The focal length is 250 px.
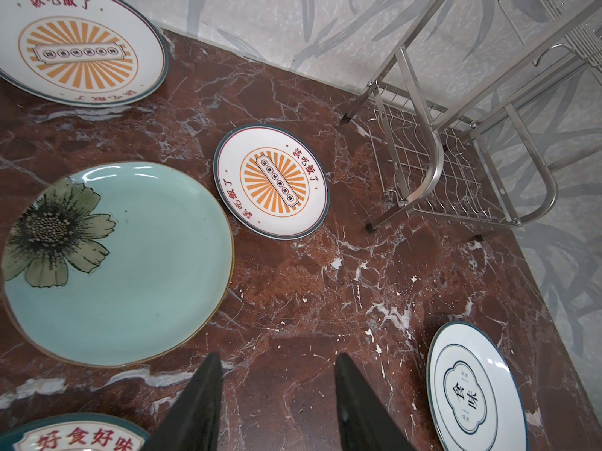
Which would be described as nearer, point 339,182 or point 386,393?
point 386,393

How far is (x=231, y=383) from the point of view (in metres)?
0.26

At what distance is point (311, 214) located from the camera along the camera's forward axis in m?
0.38

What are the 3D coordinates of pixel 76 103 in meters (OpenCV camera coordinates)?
(-0.254, -0.130, 0.266)

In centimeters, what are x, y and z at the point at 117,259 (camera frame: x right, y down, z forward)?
(-18.8, 3.3, 24.6)

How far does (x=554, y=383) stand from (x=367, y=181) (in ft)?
1.70

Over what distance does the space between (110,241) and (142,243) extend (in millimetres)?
29

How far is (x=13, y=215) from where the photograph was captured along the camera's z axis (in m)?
0.22

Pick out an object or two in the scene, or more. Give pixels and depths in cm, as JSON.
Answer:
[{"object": "pale green plate", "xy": [117, 266], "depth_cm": 24.3}]

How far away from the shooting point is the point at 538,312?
0.60 metres

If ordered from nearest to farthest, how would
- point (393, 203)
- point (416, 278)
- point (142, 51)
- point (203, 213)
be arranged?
point (203, 213) → point (142, 51) → point (416, 278) → point (393, 203)

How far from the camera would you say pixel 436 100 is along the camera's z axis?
2.320ft

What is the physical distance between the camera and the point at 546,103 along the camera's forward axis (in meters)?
0.69

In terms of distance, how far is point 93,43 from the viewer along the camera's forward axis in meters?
0.32

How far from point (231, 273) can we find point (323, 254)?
0.492 ft

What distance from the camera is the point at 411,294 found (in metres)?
0.44

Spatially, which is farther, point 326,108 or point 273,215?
point 326,108

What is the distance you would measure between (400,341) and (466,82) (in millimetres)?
632
